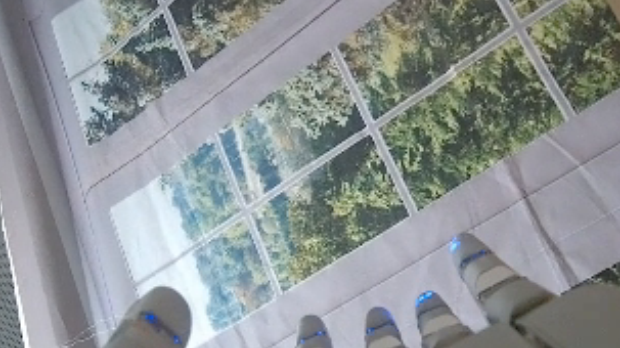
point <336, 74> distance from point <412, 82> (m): 0.101
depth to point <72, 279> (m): 0.712
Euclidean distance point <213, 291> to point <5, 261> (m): 1.162
